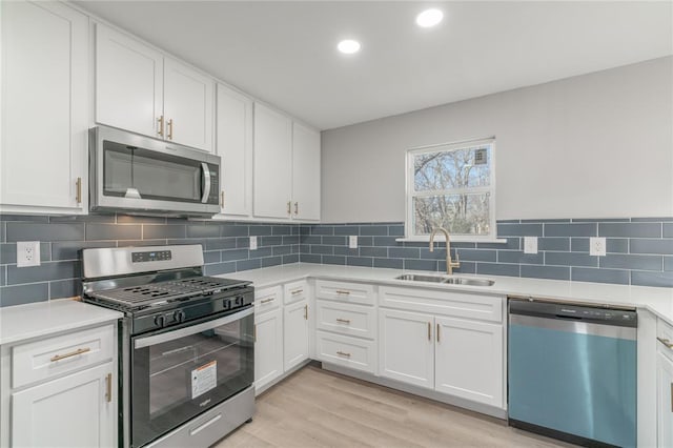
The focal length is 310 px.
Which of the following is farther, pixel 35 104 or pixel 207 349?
pixel 207 349

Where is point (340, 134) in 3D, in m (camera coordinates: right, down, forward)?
(0.04, -1.00, 3.49)

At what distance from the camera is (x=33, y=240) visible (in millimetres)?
1684

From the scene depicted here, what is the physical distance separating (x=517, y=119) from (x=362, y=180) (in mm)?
1494

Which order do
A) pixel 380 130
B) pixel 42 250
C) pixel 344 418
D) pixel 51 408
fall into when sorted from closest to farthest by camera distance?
1. pixel 51 408
2. pixel 42 250
3. pixel 344 418
4. pixel 380 130

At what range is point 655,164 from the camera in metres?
2.11

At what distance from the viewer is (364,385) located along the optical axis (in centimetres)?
264

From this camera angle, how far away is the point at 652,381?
1.66 meters

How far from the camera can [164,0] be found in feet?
5.10

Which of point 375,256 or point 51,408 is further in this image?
point 375,256

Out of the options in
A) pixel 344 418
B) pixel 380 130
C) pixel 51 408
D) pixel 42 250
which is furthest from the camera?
pixel 380 130

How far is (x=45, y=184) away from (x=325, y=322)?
6.98 ft

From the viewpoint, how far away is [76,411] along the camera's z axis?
1.36 m

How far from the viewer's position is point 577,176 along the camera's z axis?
2332 mm

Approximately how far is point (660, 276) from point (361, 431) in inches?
87.3

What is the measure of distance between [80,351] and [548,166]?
123 inches

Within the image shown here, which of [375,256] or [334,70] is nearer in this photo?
[334,70]

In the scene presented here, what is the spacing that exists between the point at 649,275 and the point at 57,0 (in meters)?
3.78

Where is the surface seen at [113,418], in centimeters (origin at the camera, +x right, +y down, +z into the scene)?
(-105, 91, 148)

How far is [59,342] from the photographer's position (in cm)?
132

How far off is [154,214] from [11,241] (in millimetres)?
675

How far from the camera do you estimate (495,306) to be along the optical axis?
2100mm

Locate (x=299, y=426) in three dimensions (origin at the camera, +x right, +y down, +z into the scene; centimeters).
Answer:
(-25, 134, 209)
